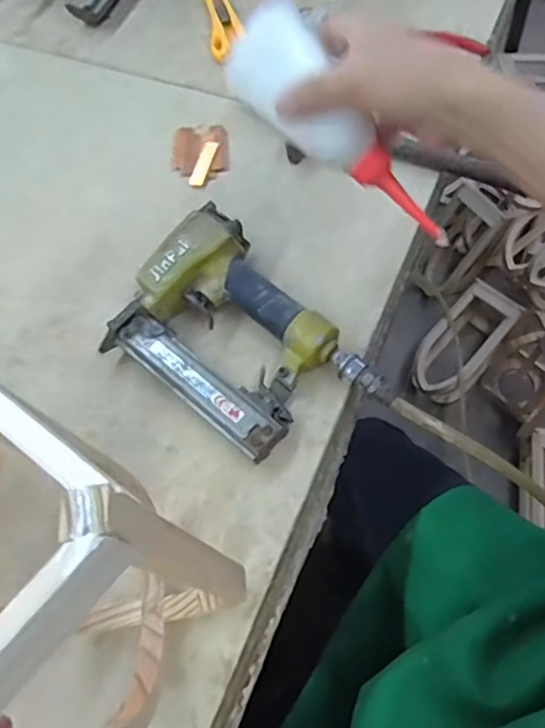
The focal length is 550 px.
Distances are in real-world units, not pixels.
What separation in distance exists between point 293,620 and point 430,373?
552mm

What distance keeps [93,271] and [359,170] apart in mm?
284

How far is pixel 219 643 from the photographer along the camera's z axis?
1.279 ft

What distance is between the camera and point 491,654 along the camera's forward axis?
1.332 ft

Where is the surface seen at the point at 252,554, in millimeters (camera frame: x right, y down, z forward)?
(-11, 141, 414)

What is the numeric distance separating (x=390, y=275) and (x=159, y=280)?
199mm

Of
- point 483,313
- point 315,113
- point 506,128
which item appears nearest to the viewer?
point 506,128

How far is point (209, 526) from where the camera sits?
0.433 metres

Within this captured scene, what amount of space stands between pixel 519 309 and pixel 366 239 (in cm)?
70.7

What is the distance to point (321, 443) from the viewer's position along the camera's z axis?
43.6 centimetres

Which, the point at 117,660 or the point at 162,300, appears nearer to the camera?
the point at 117,660

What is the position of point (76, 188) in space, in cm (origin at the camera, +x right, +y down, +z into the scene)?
(-18.6, -17.3, 58.8)

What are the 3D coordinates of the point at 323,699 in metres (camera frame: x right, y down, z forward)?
(0.059, 0.358, 0.582)

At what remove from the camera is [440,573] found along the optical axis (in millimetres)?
484

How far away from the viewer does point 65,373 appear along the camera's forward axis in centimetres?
50.7

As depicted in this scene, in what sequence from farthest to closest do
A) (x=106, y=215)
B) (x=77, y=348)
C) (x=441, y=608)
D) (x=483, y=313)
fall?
(x=483, y=313)
(x=106, y=215)
(x=77, y=348)
(x=441, y=608)

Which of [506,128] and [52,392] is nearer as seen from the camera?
[506,128]

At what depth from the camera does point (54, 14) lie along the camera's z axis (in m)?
0.730

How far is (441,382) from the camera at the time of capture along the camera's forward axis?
1.074m

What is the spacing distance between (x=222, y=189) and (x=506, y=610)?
467mm

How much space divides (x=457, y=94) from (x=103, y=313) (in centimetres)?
35.2

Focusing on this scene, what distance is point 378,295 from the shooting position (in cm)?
48.5

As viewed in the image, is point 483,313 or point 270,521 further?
point 483,313
